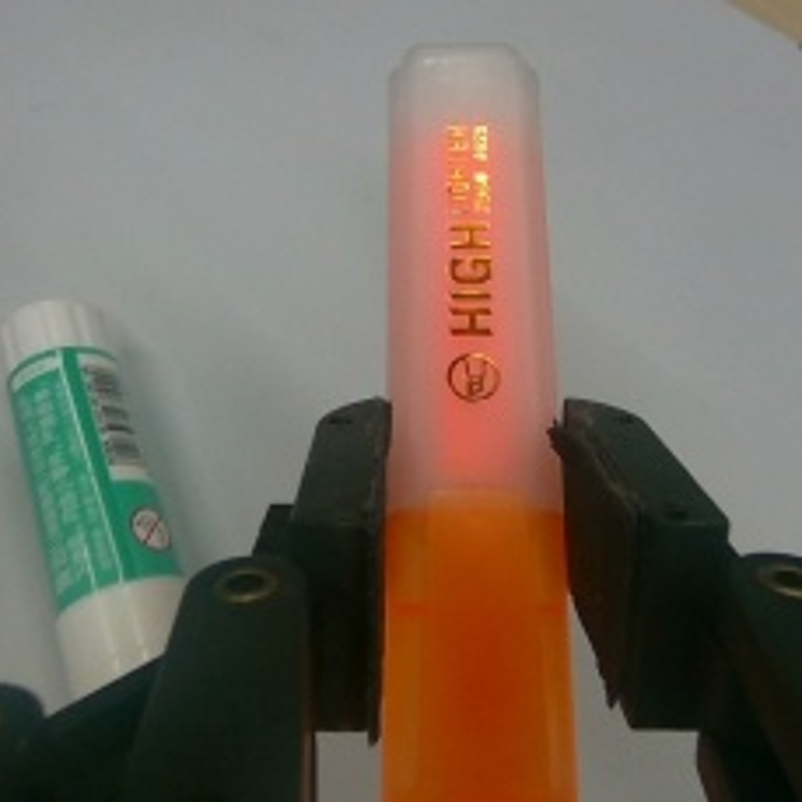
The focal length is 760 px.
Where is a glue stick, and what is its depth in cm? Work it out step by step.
Pixel: (92, 488)
Edges: (35, 503), (151, 480)
Size in the image = √((151 - 35)² + (503 - 480)²) = 118 px
True size ≈ 2.2 cm
Distance = focal length · true size / size in the image = 760 · 2.2 / 118 = 14.2 cm
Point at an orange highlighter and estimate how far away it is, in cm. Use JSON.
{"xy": [478, 716], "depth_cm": 7.8}
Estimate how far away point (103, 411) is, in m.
0.159
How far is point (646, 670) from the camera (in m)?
0.074
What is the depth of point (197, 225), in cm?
21.4
